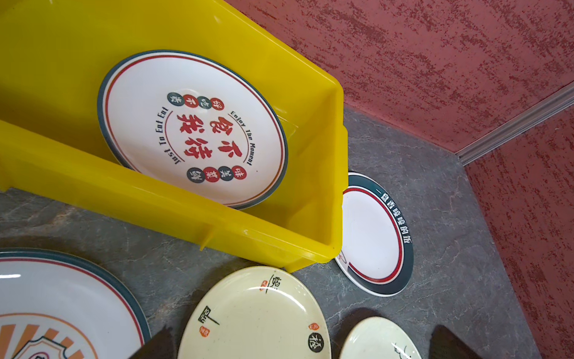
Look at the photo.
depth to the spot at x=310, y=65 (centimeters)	34.7
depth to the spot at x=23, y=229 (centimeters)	21.6
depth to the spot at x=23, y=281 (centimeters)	19.2
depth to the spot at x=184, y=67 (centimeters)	33.1
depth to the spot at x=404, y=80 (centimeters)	53.1
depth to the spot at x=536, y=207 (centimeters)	60.6
